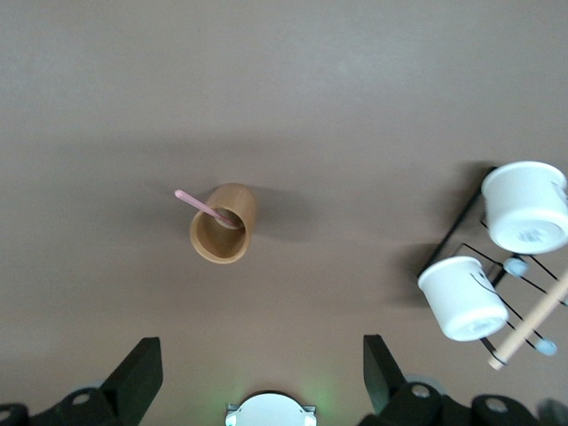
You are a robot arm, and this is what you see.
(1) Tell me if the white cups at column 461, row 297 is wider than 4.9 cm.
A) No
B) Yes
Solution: B
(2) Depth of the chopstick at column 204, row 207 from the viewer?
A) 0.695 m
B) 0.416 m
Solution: B
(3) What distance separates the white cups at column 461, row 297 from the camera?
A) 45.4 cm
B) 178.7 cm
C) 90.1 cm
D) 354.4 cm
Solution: A
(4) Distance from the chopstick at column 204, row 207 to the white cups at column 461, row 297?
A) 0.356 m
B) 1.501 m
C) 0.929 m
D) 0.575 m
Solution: A
